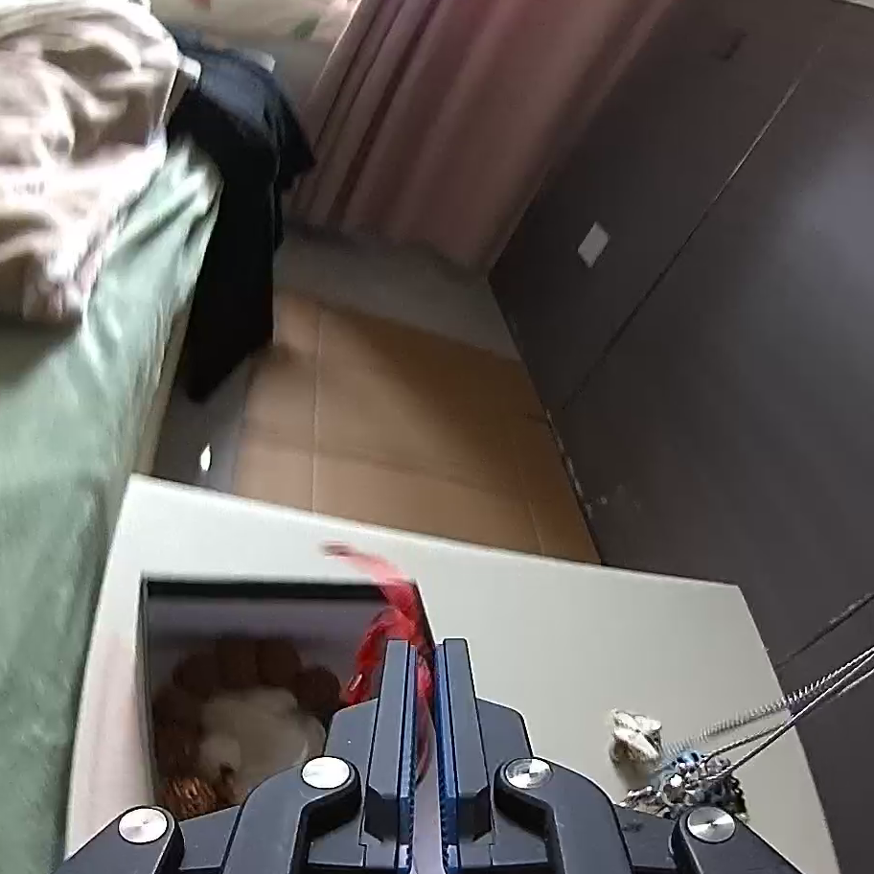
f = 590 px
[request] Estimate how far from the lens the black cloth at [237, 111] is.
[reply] about 58.6cm
